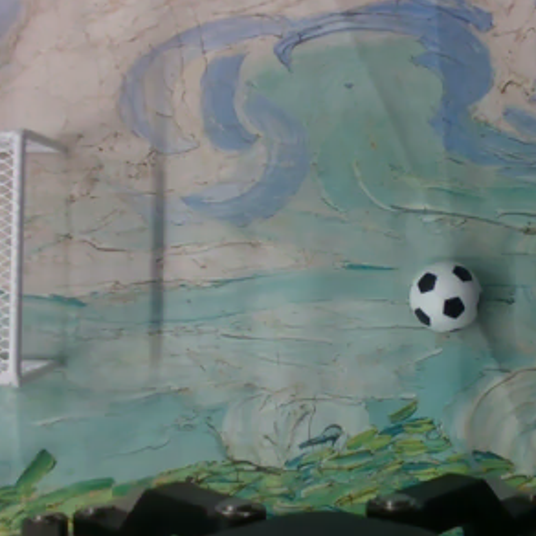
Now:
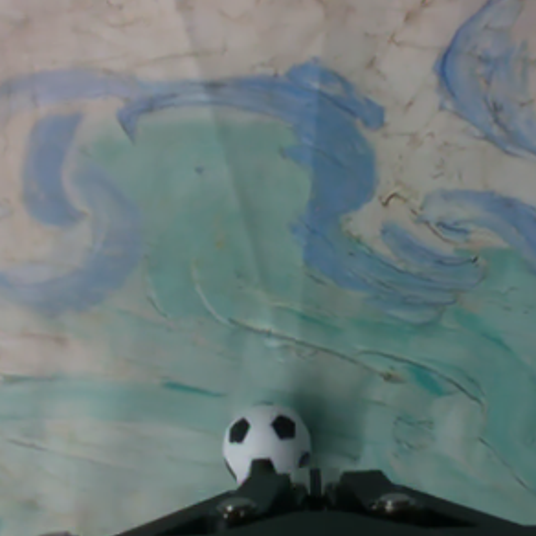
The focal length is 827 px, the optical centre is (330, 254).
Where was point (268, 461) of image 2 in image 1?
[458, 300]
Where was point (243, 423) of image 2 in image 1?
[428, 276]
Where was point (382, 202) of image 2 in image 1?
[501, 90]
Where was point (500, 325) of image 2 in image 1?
out of view
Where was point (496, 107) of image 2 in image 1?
out of view
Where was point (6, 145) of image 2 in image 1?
[184, 89]
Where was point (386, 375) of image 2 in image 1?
[525, 229]
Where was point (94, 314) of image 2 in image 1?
[279, 218]
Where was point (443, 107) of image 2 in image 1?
out of view
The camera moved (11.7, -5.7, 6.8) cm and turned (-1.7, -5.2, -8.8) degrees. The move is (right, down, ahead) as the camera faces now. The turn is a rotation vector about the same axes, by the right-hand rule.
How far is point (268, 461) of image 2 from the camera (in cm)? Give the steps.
Match in image 1: (458, 300)
Lens distortion: small
With the camera's turn undone = (458, 300) rotated by (1.7, 5.2, 8.8) degrees = (529, 301)
Parallax in x = 529 - 268 = 261 px
Pixels from centre = 529 - 330 = 199 px
Depth = (focal length * move right - pixels from centre * move ahead) / parallax = (827 * 11.7 - 199 * 6.8) / 261 = (9675.9 - 1353.2) / 261 = 8322.7 / 261 = 31.9 cm
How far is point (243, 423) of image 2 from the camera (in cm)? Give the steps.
Match in image 1: (428, 276)
Lens distortion: small
With the camera's turn undone = (428, 276) rotated by (1.7, 5.2, 8.8) degrees = (502, 272)
Parallax in x = 502 - 243 = 259 px
Pixels from centre = 502 - 330 = 172 px
Depth = (focal length * move right - pixels from centre * move ahead) / parallax = (827 * 11.7 - 172 * 6.8) / 259 = (9675.9 - 1169.6) / 259 = 8506.3 / 259 = 32.8 cm
